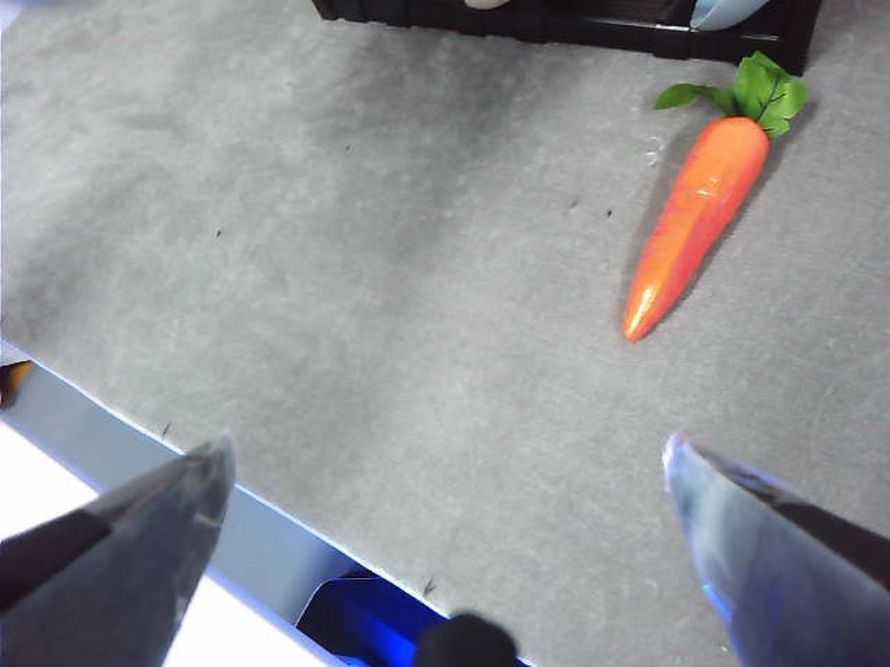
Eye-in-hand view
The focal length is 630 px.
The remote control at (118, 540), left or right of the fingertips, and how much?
I don't see the remote control anywhere in the frame.
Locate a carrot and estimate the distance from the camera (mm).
(696, 214), 346 mm
